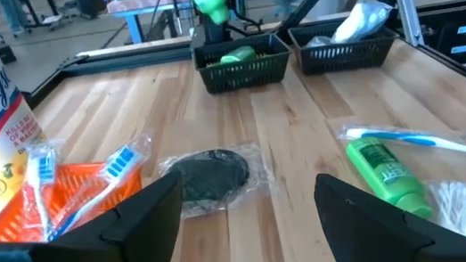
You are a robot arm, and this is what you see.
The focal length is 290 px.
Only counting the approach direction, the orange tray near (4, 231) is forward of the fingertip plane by 4.0 in.
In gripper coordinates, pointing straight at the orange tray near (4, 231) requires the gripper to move down.
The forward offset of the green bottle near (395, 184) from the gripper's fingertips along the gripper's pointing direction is 5.1 in.
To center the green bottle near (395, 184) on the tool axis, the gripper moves 5.5 in to the right and 2.6 in down.
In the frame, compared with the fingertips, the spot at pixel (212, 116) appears higher.
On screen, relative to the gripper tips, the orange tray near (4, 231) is lower.
